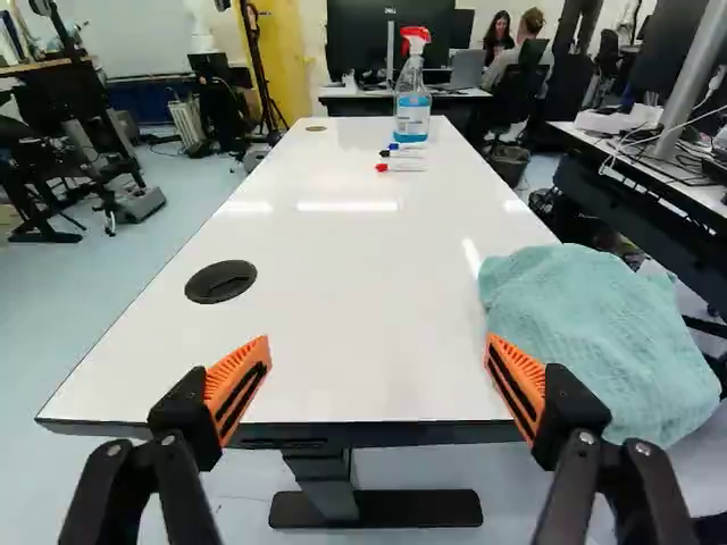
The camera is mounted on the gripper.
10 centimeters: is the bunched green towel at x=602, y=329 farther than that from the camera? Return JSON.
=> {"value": true}
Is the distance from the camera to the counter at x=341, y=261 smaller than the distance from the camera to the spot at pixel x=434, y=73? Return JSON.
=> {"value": true}
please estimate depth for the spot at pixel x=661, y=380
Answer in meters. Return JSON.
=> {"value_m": 0.196}
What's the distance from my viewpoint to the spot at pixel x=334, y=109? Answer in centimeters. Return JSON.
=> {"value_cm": 177.7}
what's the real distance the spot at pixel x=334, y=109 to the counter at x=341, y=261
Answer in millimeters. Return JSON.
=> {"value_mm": 1789}
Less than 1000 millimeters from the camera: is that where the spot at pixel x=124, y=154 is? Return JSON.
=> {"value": false}
